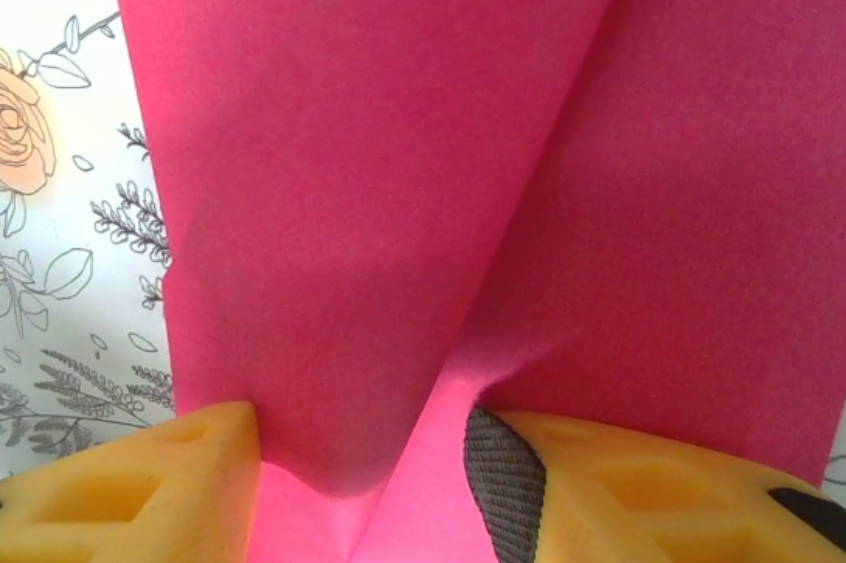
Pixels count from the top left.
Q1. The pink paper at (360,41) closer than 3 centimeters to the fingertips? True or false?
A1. False

